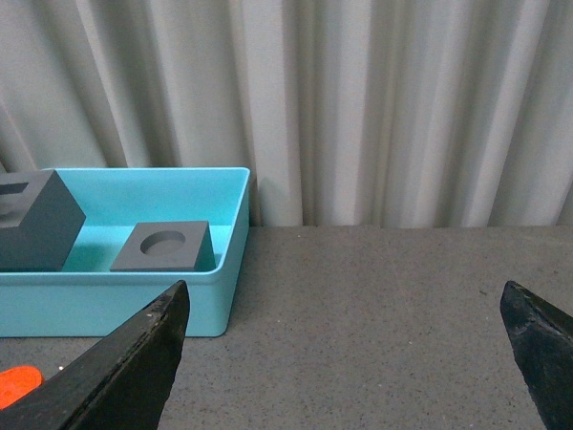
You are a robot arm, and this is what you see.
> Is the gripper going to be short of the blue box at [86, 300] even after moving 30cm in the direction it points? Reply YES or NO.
NO.
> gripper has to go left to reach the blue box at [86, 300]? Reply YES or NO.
YES.
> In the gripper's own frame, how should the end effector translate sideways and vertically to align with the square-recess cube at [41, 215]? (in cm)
Left: 30.6cm, then down: 15.2cm.
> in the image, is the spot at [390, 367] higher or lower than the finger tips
Lower.
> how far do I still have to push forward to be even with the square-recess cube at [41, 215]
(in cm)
About 28.3cm.
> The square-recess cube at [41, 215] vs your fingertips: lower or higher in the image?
Higher.
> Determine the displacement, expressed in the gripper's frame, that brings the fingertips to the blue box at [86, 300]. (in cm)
Left: 23.5cm, then down: 20.9cm, then forward: 21.0cm.
